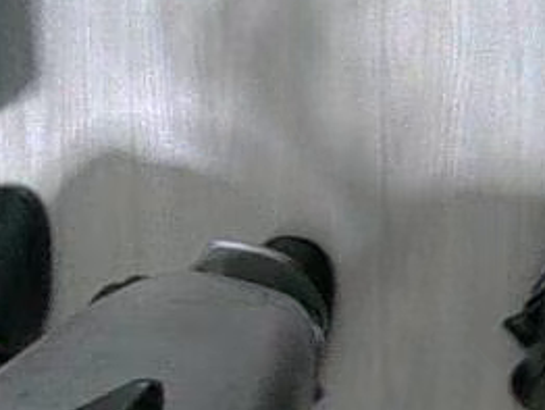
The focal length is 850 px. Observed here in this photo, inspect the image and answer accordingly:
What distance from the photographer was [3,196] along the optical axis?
24.37 inches

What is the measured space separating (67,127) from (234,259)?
206mm

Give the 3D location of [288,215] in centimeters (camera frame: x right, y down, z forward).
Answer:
(1.2, 0.8, 60.3)

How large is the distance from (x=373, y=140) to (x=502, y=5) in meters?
0.125

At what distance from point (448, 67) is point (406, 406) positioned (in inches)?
9.49

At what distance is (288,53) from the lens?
59.8 cm

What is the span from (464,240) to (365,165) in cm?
8.7

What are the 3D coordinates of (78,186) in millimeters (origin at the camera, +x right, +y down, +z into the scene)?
(-136, -12, 617)

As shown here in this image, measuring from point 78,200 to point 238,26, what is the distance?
0.166 meters

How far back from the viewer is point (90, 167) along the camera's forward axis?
616 millimetres

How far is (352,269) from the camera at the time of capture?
0.599 metres

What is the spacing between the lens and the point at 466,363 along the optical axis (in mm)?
590

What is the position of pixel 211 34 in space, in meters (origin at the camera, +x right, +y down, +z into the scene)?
(-0.041, -0.115, 0.603)

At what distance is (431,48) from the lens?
1.928 ft

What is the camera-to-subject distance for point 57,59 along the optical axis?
616mm

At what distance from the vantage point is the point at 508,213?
58.2 centimetres

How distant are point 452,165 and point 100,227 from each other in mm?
252

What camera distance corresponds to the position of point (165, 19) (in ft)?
1.987
